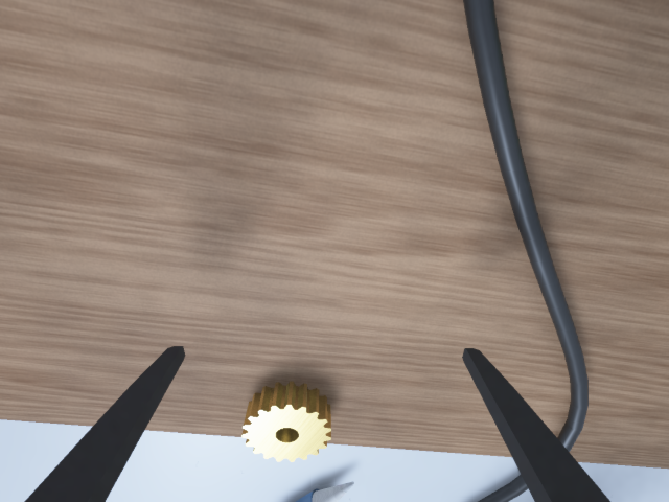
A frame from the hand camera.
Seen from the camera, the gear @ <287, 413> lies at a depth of 11.8 cm.
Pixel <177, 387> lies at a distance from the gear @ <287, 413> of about 4.7 cm.
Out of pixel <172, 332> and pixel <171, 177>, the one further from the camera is pixel <172, 332>.
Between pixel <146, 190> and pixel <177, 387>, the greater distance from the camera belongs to pixel <177, 387>.
